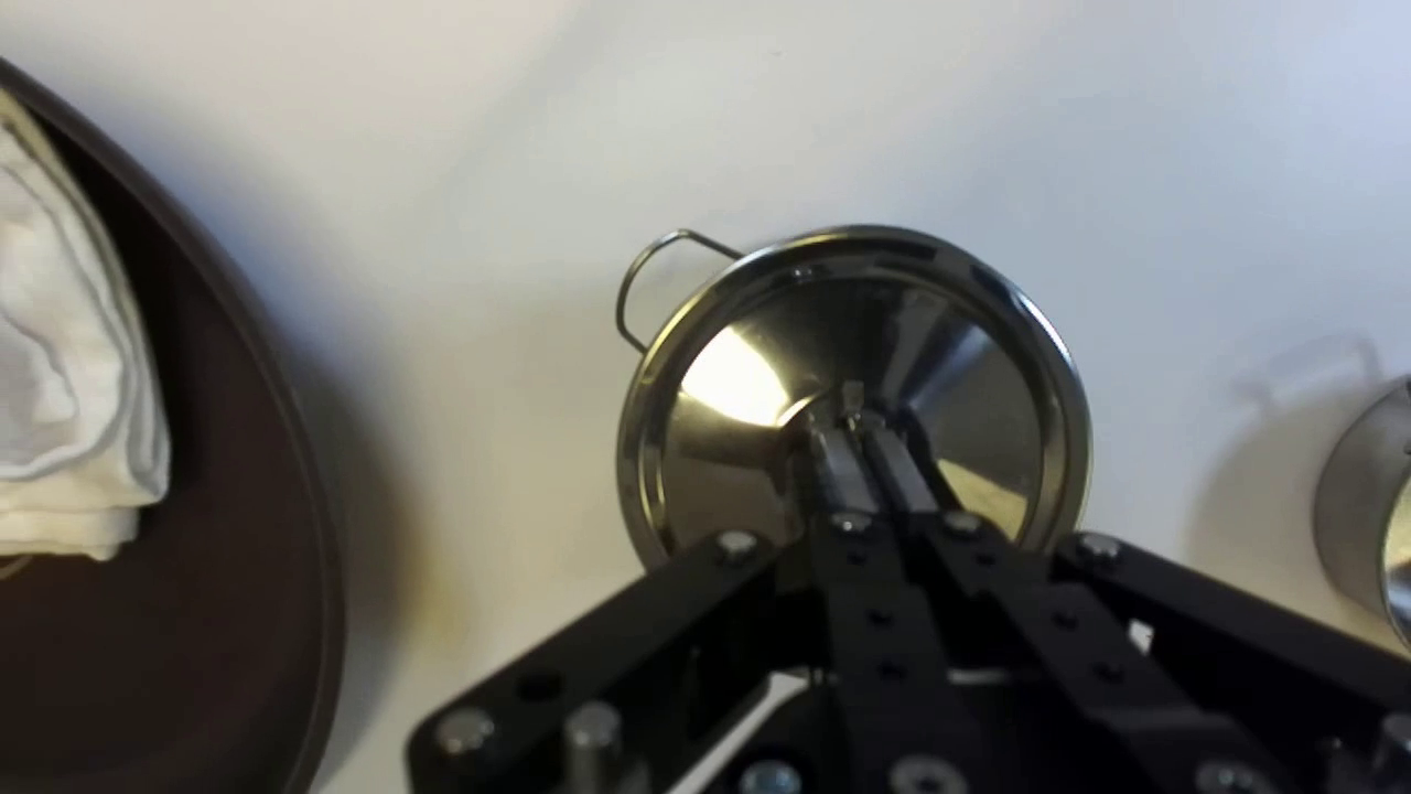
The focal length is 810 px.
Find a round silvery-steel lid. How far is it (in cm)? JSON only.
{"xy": [860, 310], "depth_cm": 18.8}
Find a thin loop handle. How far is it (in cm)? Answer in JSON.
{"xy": [698, 238], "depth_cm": 25.4}
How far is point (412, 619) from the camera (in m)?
0.292
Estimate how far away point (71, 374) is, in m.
0.243
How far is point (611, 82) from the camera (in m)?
0.246
